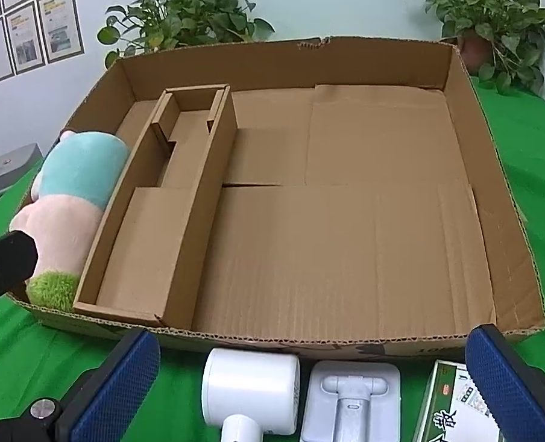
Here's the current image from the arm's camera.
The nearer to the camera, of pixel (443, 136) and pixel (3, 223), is pixel (443, 136).
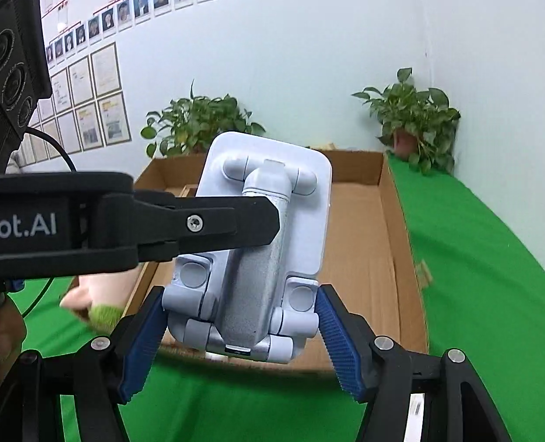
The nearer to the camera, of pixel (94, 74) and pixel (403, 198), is pixel (403, 198).
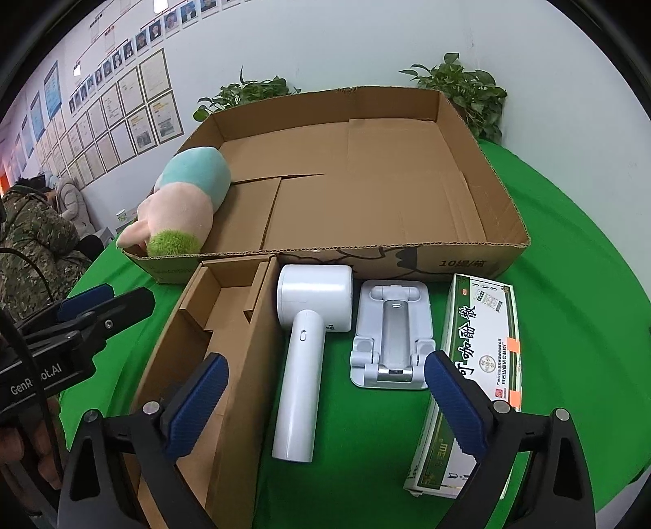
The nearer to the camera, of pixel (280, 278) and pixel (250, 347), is pixel (250, 347).
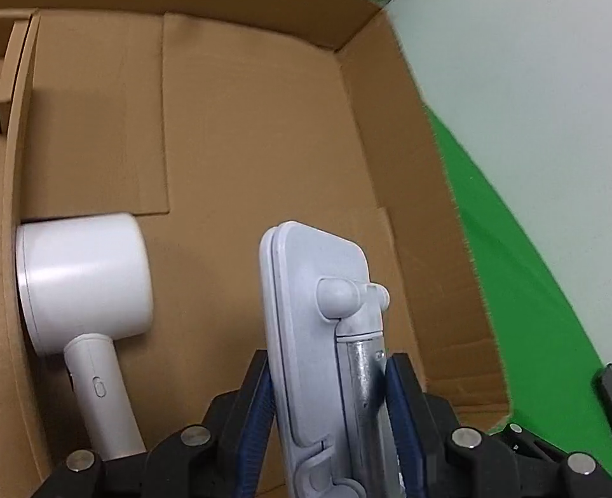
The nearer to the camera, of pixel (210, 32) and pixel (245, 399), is pixel (245, 399).
